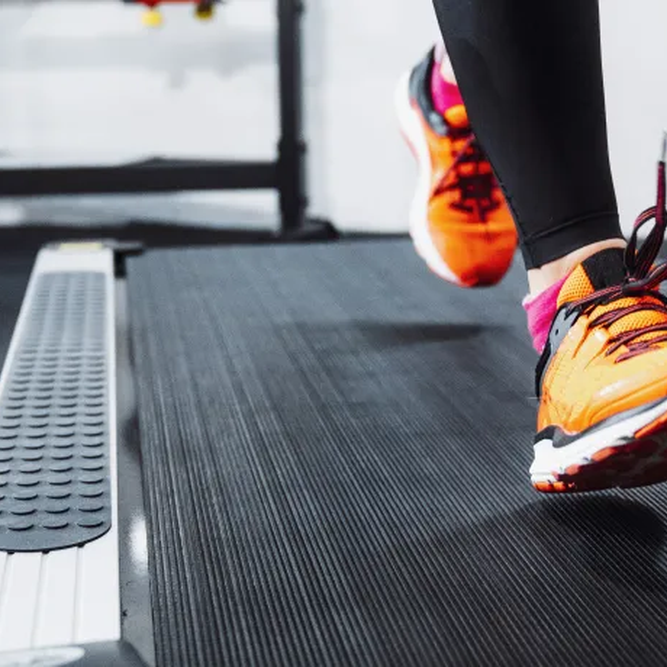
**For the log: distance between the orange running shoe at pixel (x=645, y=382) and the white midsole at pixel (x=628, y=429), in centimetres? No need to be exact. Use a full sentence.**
As the crow flies, the orange running shoe at pixel (x=645, y=382) to the white midsole at pixel (x=628, y=429) is 3 cm.

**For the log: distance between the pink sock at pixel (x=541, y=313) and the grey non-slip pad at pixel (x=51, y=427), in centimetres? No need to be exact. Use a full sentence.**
As the crow flies, the pink sock at pixel (x=541, y=313) to the grey non-slip pad at pixel (x=51, y=427) is 45 cm.

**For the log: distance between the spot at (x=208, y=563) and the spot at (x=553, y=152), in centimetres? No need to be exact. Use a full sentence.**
As the crow flies, the spot at (x=208, y=563) to the spot at (x=553, y=152) is 39 cm.

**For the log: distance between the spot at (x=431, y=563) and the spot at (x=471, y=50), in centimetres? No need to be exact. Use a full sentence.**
As the crow flies, the spot at (x=431, y=563) to the spot at (x=471, y=50) is 38 cm.

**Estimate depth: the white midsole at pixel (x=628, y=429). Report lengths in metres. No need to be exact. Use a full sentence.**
Measured from the camera, the white midsole at pixel (x=628, y=429) is 1.13 m away.

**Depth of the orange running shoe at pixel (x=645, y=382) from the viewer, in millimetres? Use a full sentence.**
Relative to the camera, the orange running shoe at pixel (x=645, y=382) sits at a depth of 1131 mm.

